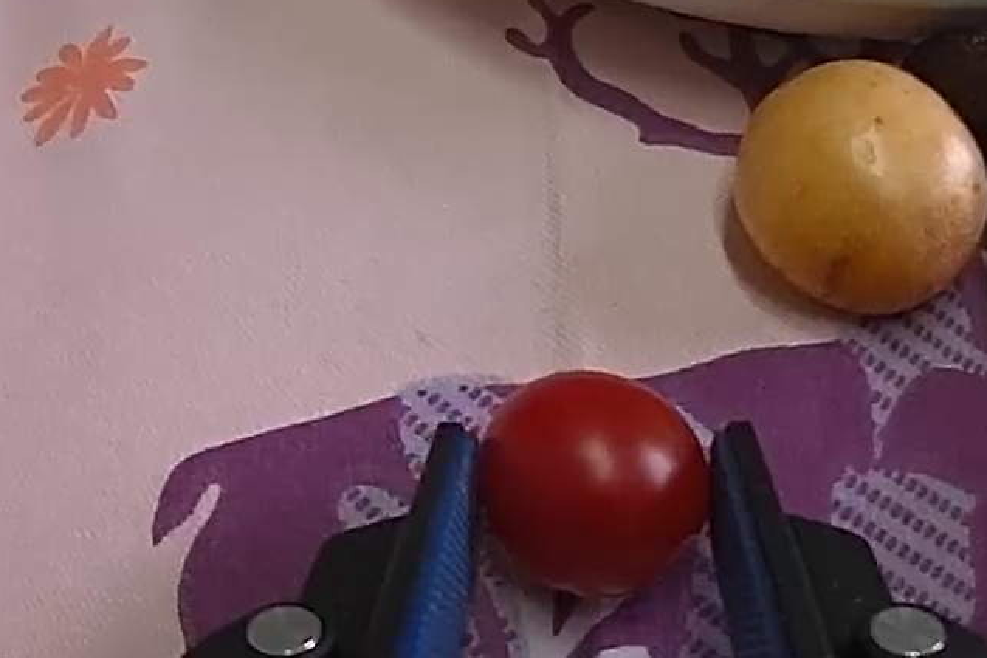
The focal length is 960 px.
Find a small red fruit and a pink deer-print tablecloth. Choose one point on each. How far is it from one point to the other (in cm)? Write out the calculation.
Small red fruit: at (594, 482), depth ≈ 11.2 cm
Pink deer-print tablecloth: at (141, 285), depth ≈ 16.0 cm
Gap across the image ≈ 8.4 cm
Depth gap = 16.0 - 11.2 = 4.8 cm
Distance = sqrt(gap across the image^2 + depth gap^2) = sqrt(8.4^2 + 4.8^2) = 9.7 cm
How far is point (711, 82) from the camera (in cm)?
19.5
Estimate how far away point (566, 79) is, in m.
0.20
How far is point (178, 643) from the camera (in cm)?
11.8
